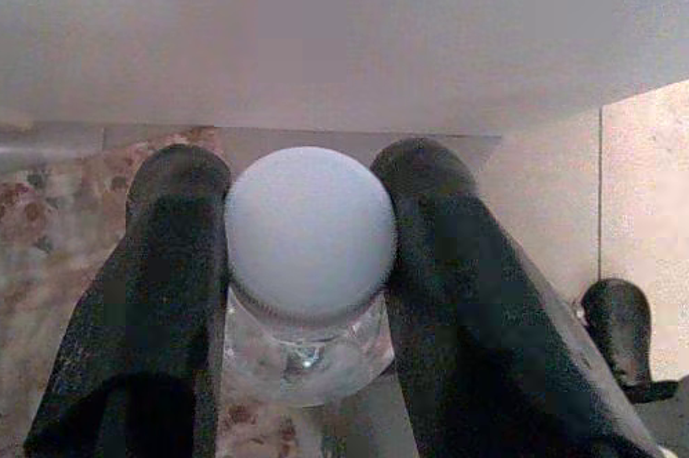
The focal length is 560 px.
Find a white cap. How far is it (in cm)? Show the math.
Position in the image: (308, 214)
Edge pixels: (310, 148), (310, 322)
Size in the image = 322 - 148 = 174 px
Actual size ≈ 2.6 cm
Distance = focal length * actual size / size in the image = 560 * 2.6 / 174 = 8.4 cm
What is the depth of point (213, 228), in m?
0.073
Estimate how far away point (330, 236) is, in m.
0.080
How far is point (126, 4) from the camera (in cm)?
21.7
